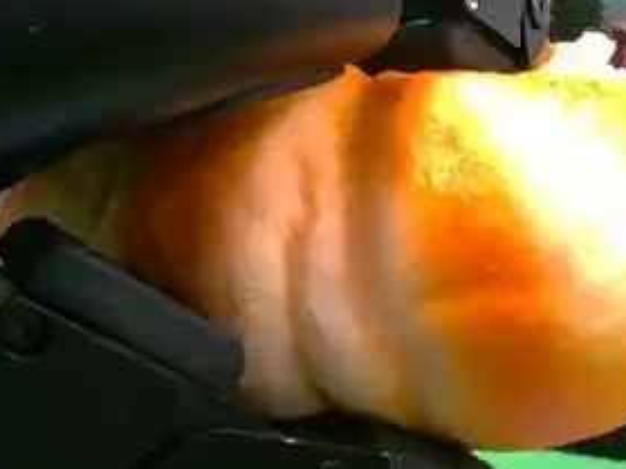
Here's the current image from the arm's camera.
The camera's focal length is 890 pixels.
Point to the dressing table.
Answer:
I can't tell, because I don't see any dressing table.
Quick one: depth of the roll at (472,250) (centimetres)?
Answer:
10.1 cm.
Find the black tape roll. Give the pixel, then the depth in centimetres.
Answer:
I'd need a view that shows the black tape roll, and this one doesn't.
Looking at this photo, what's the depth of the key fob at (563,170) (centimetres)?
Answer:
The camera can't see the key fob from here.
